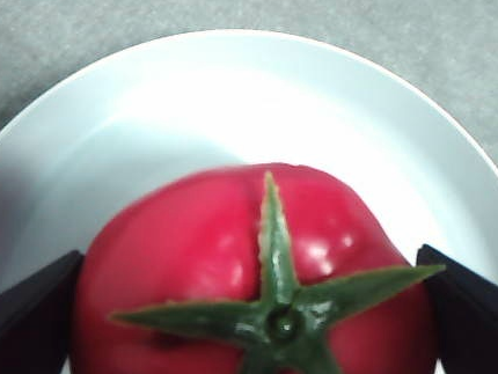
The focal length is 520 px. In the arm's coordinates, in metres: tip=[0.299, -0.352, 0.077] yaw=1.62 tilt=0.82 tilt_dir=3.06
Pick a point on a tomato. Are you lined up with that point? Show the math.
Tomato: pixel (255, 308)
Where the gripper would land, going straight down: (256, 262)
Error right in the image ≈ -0.004 m
Error up in the image ≈ -0.014 m
Image right, in the arm's axes = (cos(yaw), sin(yaw)) = (cos(1.62), sin(1.62)) = (-0.049, 0.999)
Image up, in the arm's axes = (-sin(yaw), cos(yaw)) = (-0.999, -0.049)
Move = error right × image right + error up × image up = -0.004 × (-0.049, 0.999) + (-0.014) × (-0.999, -0.049) = (0.014, -0.003) m
Goal = tip + move = (0.299, -0.352) + (0.014, -0.003) = (0.313, -0.355) m
Distance to move = √(0.014² + (-0.003)²) = 0.014 m
Lined up (within 0.02 m)? 0.014 < 0.02, so yes
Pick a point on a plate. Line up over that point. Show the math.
Plate: pixel (104, 124)
Where the gripper would land, going straight down: (256, 262)
Error right in the image ≈ -0.045 m
Error up in the image ≈ 0.051 m
Image right, in the arm's axes = (cos(yaw), sin(yaw)) = (cos(1.62), sin(1.62)) = (-0.049, 0.999)
Image up, in the arm's axes = (-sin(yaw), cos(yaw)) = (-0.999, -0.049)
Move = error right × image right + error up × image up = -0.045 × (-0.049, 0.999) + 0.051 × (-0.999, -0.049) = (-0.049, -0.047) m
Goal = tip + move = (0.299, -0.352) + (-0.049, -0.047) = (0.250, -0.399) m
Distance to move = √((-0.049)² + (-0.047)²) = 0.068 m
Already lined up (within 0.02 m)? 0.068 ≥ 0.02, so no
